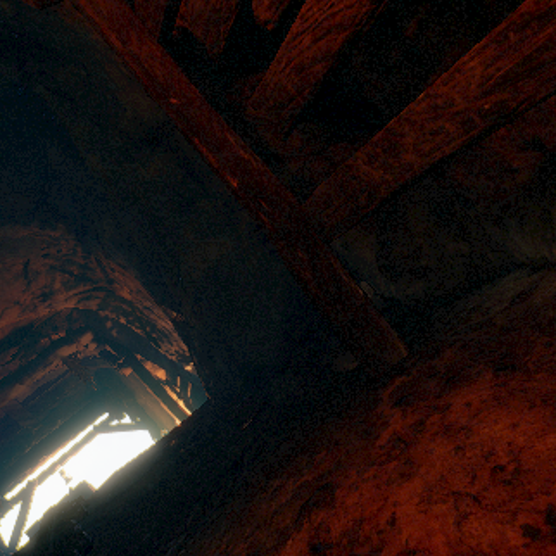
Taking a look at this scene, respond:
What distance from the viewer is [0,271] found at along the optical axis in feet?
29.8

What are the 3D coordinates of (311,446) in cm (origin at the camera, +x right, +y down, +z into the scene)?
(16, 76, 259)

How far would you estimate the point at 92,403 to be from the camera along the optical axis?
50.3 ft

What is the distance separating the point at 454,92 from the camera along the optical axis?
1.65m

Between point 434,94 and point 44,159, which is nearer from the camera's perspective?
point 434,94

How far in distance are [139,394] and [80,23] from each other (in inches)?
418

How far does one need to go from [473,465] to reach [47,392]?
1260 centimetres

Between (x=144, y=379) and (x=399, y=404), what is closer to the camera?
(x=399, y=404)

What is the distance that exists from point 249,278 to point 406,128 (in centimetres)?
367

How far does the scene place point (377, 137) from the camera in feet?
6.74

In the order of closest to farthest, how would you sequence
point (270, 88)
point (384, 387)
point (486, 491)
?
point (486, 491) → point (270, 88) → point (384, 387)

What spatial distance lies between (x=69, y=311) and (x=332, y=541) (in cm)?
997

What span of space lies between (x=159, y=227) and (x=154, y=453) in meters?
2.39

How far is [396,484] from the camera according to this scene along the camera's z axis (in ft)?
6.00

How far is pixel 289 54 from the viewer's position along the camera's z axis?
2158 mm

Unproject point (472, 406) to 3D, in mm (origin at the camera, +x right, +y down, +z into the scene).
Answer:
(680, 441, 1911)

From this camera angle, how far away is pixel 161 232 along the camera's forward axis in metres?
6.03

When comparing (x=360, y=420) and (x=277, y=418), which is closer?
(x=360, y=420)

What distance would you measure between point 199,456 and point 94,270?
5.77m

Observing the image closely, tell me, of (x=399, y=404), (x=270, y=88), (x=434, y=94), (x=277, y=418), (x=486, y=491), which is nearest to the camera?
(x=486, y=491)

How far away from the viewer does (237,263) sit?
5.48 meters

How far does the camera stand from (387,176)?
2.16 metres

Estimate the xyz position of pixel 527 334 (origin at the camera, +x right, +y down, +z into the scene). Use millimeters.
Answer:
(1003, 220, 2161)
